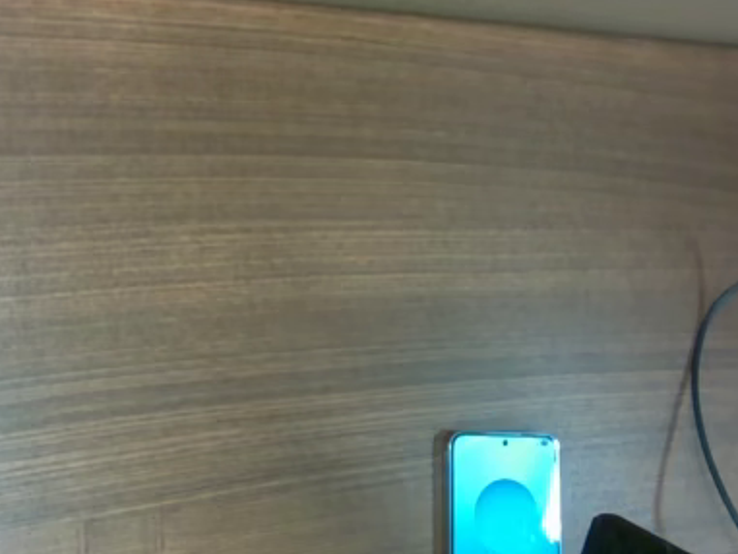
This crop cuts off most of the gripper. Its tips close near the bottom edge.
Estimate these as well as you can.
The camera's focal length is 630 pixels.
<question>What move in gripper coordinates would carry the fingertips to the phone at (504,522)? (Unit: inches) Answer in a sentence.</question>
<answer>The hand-frame displacement from the fingertips to the phone at (504,522) is 5.0 in to the right, 7.1 in down and 7.8 in forward.</answer>
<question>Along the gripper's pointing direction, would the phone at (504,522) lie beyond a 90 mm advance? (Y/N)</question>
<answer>Y</answer>
